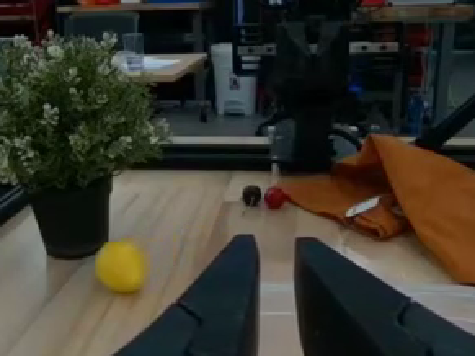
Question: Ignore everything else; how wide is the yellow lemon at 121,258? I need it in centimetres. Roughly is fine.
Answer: Approx. 5 cm

